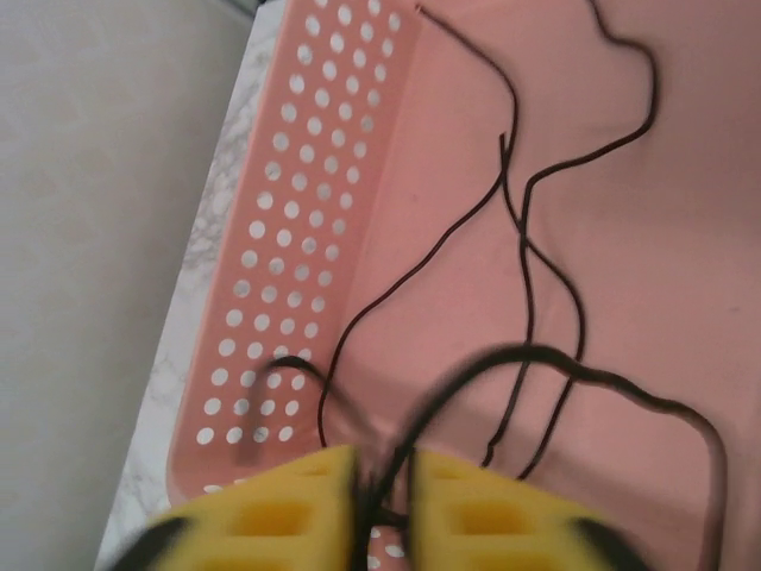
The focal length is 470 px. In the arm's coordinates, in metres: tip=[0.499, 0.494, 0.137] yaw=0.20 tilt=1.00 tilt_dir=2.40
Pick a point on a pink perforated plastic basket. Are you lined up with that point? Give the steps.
Pink perforated plastic basket: at (382, 119)
Going straight down, the gripper lands at: (589, 451)
Error right in the image ≈ -0.086 m
Error up in the image ≈ 0.176 m
Image right, in the arm's axes = (cos(yaw), sin(yaw)) = (cos(0.20), sin(0.20)) = (0.980, 0.199)
Image up, in the arm's axes = (-sin(yaw), cos(yaw)) = (-0.199, 0.980)
Move = error right × image right + error up × image up = -0.086 × (0.980, 0.199) + 0.176 × (-0.199, 0.980) = (-0.119, 0.155) m
Target = tip + move = (0.499, 0.494) + (-0.119, 0.155) = (0.380, 0.649) m
Distance to move = √((-0.119)² + 0.155²) = 0.195 m
Lined up (within 0.02 m)? 0.195 ≥ 0.02, so no
